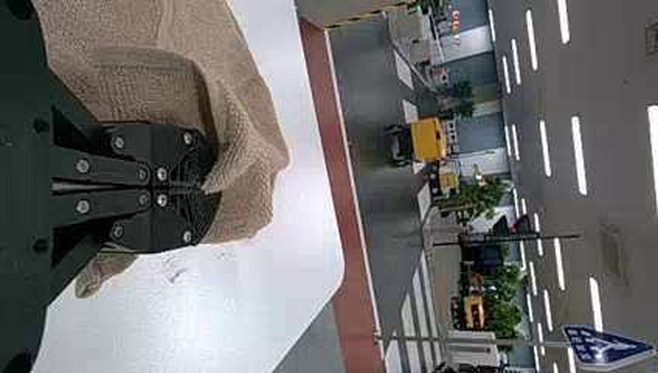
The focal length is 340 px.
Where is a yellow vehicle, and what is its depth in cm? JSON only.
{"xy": [419, 137], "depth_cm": 462.4}
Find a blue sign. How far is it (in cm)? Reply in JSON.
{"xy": [606, 352], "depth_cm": 234.9}
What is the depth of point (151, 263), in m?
0.240
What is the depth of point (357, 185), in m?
3.329
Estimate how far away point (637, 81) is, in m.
3.434
